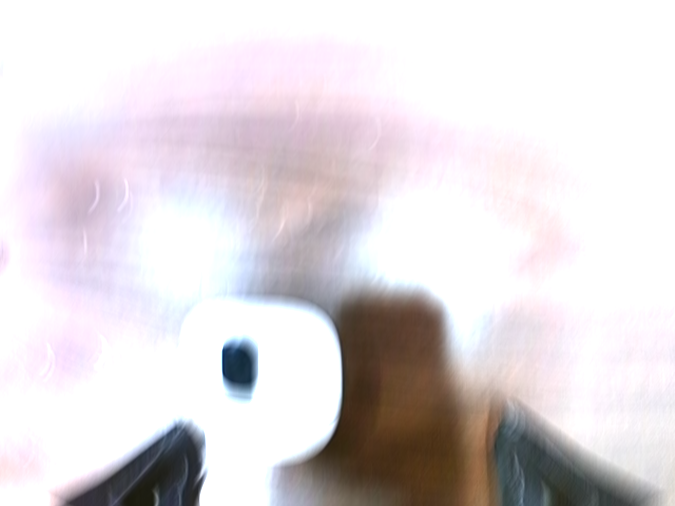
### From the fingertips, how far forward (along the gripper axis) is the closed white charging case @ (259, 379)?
About 9 millimetres.

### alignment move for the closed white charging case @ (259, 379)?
25 millimetres left, 16 millimetres up.

